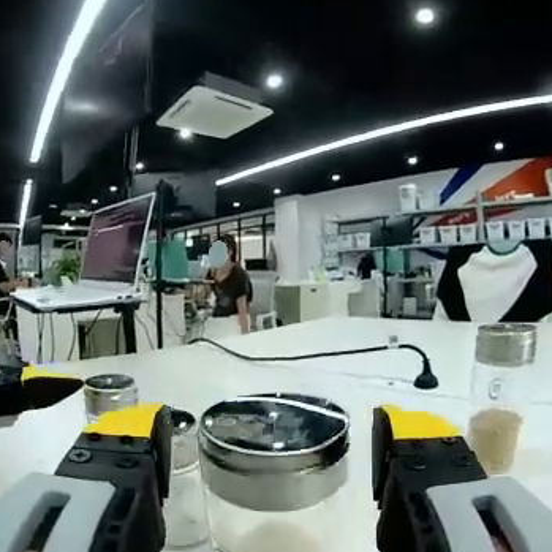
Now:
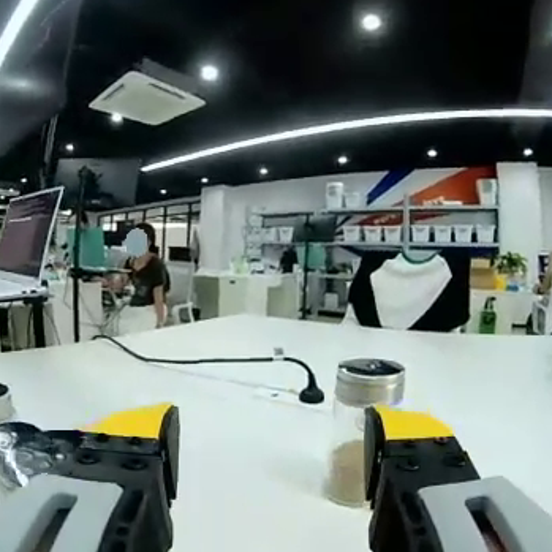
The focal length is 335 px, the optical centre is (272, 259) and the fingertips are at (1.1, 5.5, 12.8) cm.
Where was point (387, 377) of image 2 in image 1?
[523, 334]
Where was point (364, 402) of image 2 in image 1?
[505, 361]
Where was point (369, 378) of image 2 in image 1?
[509, 334]
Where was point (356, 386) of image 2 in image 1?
[500, 342]
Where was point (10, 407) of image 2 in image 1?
[134, 399]
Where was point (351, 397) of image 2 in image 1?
[496, 355]
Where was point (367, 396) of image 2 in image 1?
[508, 353]
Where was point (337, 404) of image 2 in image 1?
[479, 368]
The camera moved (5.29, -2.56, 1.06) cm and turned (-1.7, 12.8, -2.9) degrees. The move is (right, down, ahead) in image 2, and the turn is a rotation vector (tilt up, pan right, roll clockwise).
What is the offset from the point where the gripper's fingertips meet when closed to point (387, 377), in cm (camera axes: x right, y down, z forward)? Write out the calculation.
In image 1: (523, 334)
Lens distortion: too large to triangulate
Depth ≈ 21.4 cm
Right of the camera ≈ 8.0 cm
Down from the camera ≈ 8.3 cm
Offset = (right, down, depth) - fingertips = (8.0, 8.3, 21.4) - (1.1, 5.5, 12.8) = (6.9, 2.8, 8.6) cm
Between the fingers? no
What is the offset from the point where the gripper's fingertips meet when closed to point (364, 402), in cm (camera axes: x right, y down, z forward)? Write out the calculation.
In image 1: (505, 361)
Lens distortion: too large to triangulate
Depth ≈ 21.5 cm
Right of the camera ≈ 6.5 cm
Down from the camera ≈ 10.2 cm
Offset = (right, down, depth) - fingertips = (6.5, 10.2, 21.5) - (1.1, 5.5, 12.8) = (5.4, 4.7, 8.7) cm
Between the fingers? no
